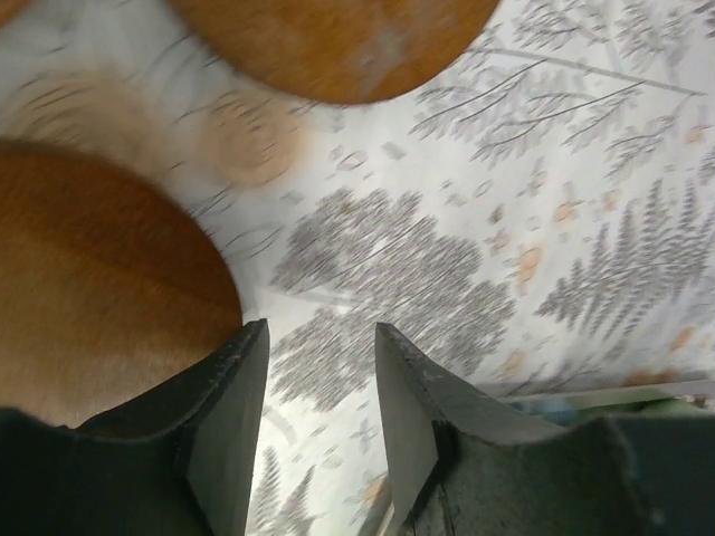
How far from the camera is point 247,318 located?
0.502 ft

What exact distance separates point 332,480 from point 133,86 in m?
0.179

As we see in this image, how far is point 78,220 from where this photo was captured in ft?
0.359

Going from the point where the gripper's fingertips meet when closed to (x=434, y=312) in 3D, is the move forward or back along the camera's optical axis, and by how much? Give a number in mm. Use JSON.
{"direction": "forward", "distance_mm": 51}

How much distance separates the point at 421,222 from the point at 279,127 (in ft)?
0.215

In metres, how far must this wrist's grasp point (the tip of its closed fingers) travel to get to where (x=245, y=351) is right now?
0.039

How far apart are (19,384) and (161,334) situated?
1.47 inches

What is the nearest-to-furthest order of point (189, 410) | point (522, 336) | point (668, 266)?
point (189, 410)
point (522, 336)
point (668, 266)

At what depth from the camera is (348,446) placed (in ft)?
0.685

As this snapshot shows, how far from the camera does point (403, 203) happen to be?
166 millimetres

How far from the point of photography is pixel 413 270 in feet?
0.599

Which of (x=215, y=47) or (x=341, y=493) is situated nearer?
(x=215, y=47)

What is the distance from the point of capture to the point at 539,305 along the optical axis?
238mm

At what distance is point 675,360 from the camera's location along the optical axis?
366mm

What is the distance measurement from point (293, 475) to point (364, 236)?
10.8cm

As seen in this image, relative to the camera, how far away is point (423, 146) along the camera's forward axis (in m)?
0.160

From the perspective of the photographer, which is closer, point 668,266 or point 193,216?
point 193,216

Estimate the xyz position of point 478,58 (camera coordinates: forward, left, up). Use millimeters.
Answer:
(157, -39, 67)

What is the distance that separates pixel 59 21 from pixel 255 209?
0.063 metres

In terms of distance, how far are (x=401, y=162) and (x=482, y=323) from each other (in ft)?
0.313

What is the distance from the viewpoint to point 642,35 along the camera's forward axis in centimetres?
19.2

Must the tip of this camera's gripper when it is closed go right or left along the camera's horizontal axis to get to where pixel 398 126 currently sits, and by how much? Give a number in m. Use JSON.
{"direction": "right", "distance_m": 0.025}

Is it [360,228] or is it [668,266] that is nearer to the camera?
[360,228]

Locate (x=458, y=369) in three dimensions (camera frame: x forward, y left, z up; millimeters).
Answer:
(226, -47, -47)

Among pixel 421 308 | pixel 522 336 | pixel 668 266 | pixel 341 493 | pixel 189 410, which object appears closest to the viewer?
pixel 189 410

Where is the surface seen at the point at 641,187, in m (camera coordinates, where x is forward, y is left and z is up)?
(0.239, -0.137, 0.039)

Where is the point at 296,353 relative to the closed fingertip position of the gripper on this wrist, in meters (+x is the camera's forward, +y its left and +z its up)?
(0.021, 0.010, -0.010)
